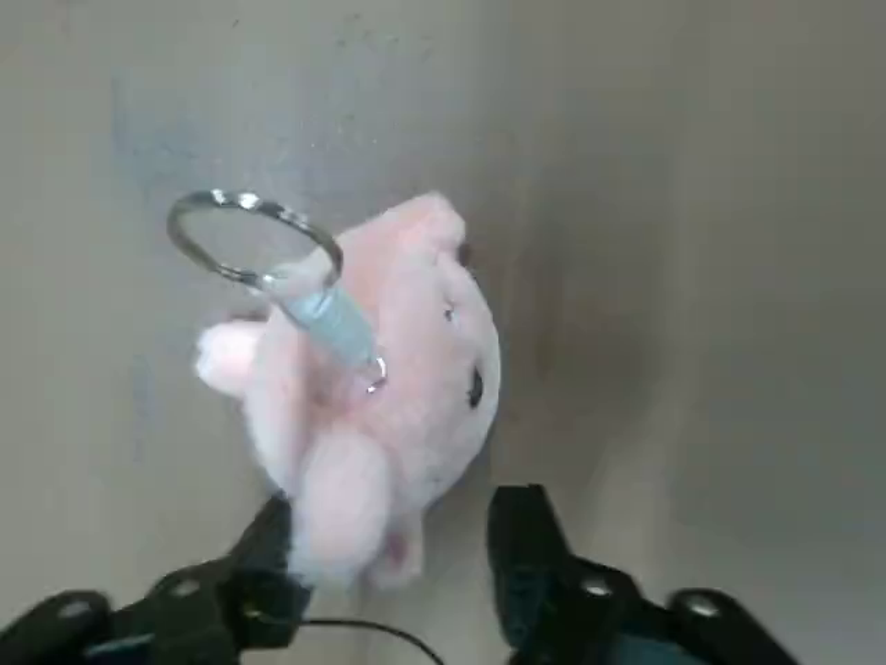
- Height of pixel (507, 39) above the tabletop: 0.0 centimeters
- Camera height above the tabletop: 18.5 centimeters
